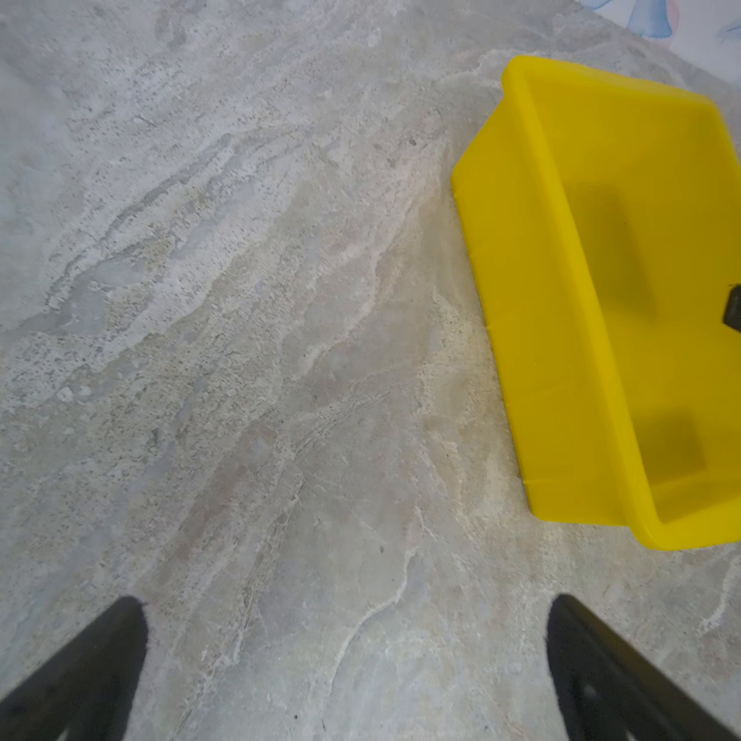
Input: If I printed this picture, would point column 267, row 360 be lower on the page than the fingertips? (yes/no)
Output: no
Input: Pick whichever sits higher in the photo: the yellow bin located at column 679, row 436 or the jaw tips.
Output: the yellow bin located at column 679, row 436
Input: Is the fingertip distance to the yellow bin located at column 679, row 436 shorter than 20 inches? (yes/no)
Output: yes
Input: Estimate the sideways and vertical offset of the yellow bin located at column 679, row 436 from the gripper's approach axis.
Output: 9.1 inches right, then 2.9 inches down
